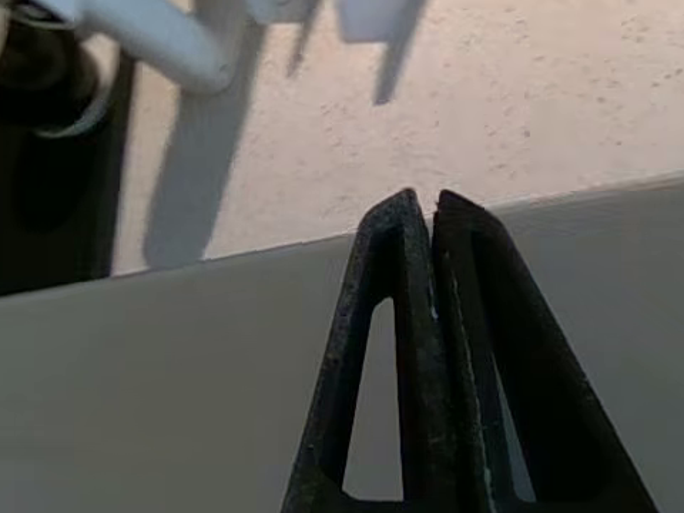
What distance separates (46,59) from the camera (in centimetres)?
65.0

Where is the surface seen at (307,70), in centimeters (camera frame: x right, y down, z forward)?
(-2.3, -11.8, 58.1)

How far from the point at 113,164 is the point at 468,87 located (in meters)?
0.282

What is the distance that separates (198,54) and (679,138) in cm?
30.9

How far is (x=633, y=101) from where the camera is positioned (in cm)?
45.6

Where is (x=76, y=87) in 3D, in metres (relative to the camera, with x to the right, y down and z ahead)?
(-0.194, -0.123, 0.667)

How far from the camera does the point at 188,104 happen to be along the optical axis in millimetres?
635

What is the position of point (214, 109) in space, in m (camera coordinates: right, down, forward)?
(-0.087, -0.100, 0.621)

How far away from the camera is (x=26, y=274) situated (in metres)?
0.687

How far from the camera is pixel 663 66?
45.1cm

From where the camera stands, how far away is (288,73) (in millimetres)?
590

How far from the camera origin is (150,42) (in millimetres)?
577

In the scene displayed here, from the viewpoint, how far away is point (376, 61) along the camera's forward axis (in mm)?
552

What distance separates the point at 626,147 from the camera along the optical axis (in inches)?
17.82
